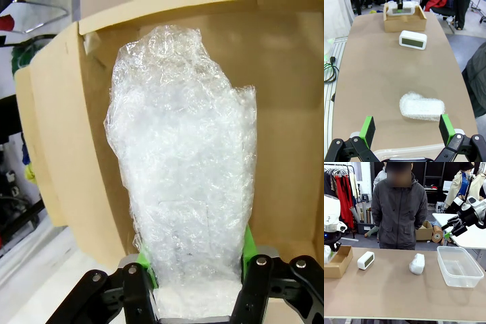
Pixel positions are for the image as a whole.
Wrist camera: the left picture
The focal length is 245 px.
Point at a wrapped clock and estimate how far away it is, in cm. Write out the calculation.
Pixel: (183, 175)
Opposite edges: (120, 172), (254, 172)
Apparent size = 254 - 120 = 134 px
True size ≈ 5.5 cm
Depth = focal length · true size / apparent size = 245 · 5.5 / 134 = 10.1 cm
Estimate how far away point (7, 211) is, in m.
1.869
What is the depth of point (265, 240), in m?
0.264
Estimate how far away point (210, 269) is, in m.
0.114
